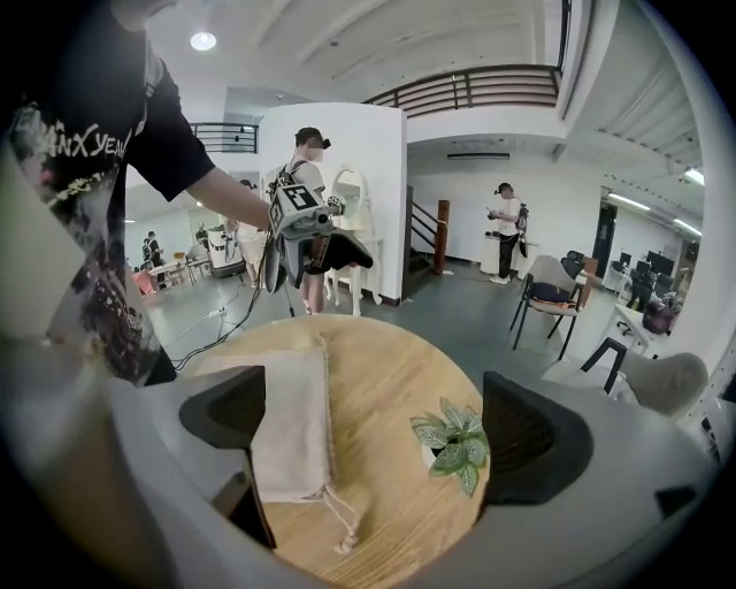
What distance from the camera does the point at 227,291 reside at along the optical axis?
233.2 centimetres

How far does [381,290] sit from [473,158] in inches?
119.48

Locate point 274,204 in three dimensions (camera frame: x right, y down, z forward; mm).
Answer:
(-172, -150, 272)

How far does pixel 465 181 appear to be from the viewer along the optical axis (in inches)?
122.64

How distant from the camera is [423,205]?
12.788ft

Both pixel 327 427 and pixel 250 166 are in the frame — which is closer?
pixel 327 427

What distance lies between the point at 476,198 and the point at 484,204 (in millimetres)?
208

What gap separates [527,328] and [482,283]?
1314 millimetres

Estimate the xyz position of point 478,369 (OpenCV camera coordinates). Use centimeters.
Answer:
(78.2, 59.2, 108.1)

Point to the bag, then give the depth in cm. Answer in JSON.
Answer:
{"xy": [288, 420], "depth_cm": 20.4}

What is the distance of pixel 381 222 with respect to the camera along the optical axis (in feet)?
5.763

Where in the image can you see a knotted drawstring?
[350,538]

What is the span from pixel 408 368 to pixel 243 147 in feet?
18.357

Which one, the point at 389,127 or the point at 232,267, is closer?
the point at 389,127

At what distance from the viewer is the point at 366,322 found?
1.479ft

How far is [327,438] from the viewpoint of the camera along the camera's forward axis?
18.1 cm

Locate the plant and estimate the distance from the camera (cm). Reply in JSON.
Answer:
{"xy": [454, 440], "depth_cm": 13.2}

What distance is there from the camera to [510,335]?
1389mm

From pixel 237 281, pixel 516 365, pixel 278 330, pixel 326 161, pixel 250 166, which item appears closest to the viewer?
pixel 278 330

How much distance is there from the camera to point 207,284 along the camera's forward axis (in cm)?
254.9
